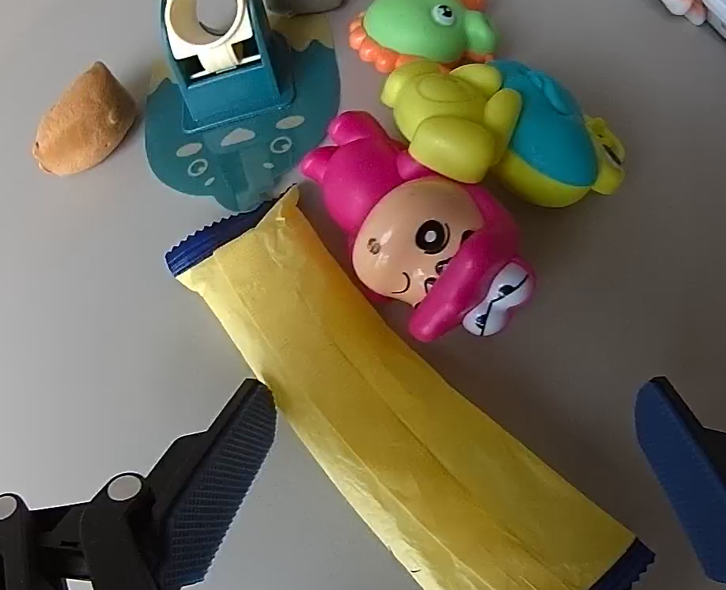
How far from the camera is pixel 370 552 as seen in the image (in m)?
0.114

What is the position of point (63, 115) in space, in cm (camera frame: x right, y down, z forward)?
(-11.4, -6.2, 14.7)

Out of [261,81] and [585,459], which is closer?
[585,459]

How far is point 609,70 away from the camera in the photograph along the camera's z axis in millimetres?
159

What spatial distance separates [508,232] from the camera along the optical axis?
10.7cm

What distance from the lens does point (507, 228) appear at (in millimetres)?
107

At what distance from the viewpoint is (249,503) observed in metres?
0.122

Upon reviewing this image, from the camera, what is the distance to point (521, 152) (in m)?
0.114

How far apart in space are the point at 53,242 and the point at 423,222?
14.6 centimetres

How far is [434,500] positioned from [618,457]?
0.055 metres

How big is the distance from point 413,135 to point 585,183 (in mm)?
47

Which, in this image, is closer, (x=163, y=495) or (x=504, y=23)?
(x=163, y=495)

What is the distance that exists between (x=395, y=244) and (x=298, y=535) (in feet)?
0.260

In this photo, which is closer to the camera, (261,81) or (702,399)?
(702,399)

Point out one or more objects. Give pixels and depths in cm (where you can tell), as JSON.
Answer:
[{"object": "grey table", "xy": [20, 331]}, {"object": "pink doll toy", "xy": [432, 252], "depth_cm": 10.5}, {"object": "long yellow wrapper", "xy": [408, 434], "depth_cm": 10.5}, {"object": "teal tape dispenser", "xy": [226, 77], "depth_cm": 15.4}, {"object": "brown plush", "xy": [85, 128], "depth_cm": 14.9}]

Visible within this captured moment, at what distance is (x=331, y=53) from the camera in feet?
0.575

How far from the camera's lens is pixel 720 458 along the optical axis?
66mm

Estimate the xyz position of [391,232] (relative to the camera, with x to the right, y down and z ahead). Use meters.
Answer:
(0.006, -0.013, 0.105)
